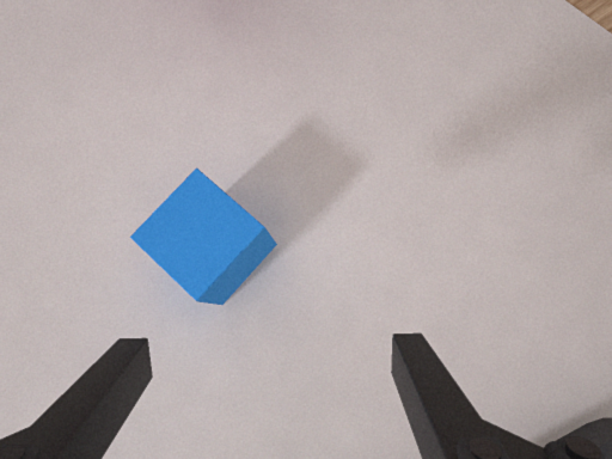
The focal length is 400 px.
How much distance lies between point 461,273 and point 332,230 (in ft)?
0.217

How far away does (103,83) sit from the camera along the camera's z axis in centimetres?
23.0

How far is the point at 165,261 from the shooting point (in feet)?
0.535

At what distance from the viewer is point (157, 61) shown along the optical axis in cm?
23.1

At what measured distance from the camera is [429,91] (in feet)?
0.710

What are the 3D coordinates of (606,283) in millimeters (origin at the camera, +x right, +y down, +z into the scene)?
(142, 26, 189)

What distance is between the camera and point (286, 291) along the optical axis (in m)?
0.197

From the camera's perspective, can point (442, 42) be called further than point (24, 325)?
Yes

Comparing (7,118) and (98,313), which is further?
(7,118)

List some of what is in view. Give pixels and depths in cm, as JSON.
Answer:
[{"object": "block", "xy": [204, 239], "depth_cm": 16.4}]

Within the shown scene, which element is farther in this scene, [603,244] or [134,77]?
[134,77]

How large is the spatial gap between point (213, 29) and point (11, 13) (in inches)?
5.00

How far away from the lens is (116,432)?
0.086 metres

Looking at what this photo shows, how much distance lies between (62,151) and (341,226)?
0.522 ft

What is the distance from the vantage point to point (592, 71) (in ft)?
0.700

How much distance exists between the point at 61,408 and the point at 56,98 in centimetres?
21.0

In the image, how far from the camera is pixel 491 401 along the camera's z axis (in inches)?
7.13

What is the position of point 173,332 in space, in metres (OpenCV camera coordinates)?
(-0.065, 0.051, 0.196)
